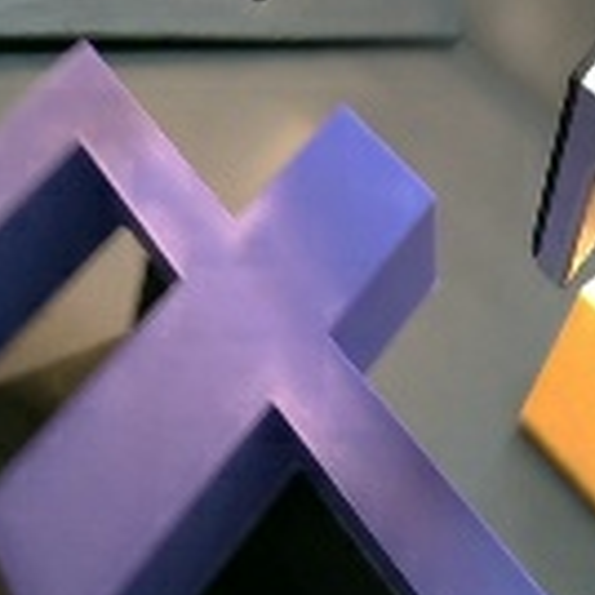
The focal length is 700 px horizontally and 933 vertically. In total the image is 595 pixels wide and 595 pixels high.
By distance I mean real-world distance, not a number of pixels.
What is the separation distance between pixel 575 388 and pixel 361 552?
0.398ft

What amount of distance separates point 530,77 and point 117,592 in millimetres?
495

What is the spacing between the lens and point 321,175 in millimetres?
156

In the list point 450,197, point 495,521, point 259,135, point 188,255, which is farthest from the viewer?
point 450,197

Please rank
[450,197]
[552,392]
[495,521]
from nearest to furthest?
[495,521], [552,392], [450,197]

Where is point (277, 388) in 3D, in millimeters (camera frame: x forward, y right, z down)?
(140, -4, 13)

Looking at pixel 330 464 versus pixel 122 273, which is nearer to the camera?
pixel 330 464

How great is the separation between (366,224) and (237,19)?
10.85 inches

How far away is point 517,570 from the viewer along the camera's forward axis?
0.392 ft

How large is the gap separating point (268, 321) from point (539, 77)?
18.05 inches

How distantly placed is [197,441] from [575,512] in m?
0.17

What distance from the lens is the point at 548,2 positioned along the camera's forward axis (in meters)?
0.52

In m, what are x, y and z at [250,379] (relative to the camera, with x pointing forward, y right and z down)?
(0.142, -0.009, 0.012)

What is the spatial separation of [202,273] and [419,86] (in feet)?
1.22

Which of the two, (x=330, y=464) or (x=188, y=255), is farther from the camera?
(x=188, y=255)

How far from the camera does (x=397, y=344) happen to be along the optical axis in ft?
0.93

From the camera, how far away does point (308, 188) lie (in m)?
0.15

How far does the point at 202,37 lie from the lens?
0.38m

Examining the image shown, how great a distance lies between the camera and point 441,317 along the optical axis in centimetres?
30.6

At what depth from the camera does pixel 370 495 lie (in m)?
0.13

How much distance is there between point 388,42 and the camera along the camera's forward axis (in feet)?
1.70

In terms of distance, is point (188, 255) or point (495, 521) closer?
point (188, 255)

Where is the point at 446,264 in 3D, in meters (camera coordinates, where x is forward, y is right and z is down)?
(0.338, 0.074, -0.012)
